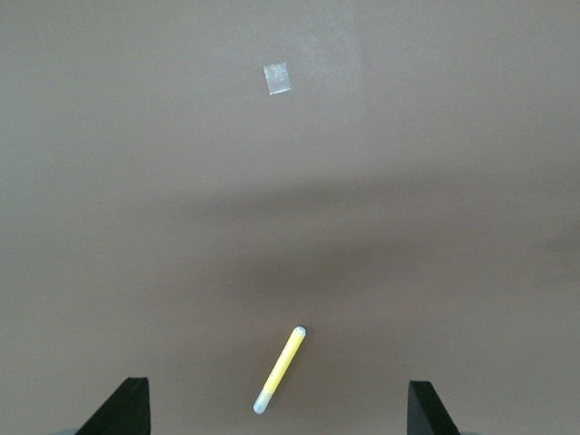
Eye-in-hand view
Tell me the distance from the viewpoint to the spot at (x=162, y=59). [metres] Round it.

0.48

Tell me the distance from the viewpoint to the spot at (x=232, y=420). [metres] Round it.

0.58

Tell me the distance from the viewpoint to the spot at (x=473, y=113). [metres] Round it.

0.47

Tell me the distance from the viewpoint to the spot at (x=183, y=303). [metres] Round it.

0.55

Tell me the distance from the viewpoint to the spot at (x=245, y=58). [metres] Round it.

0.47

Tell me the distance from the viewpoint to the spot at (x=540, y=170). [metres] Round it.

0.48

